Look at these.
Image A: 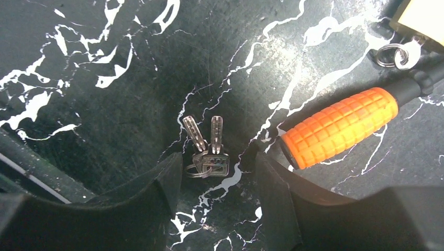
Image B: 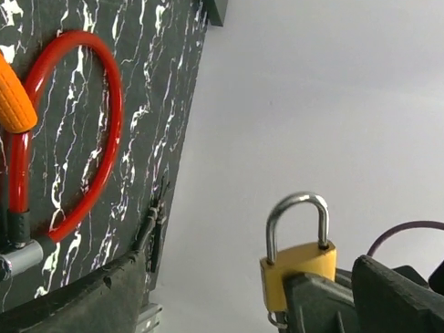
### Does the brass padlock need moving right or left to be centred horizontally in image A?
Left

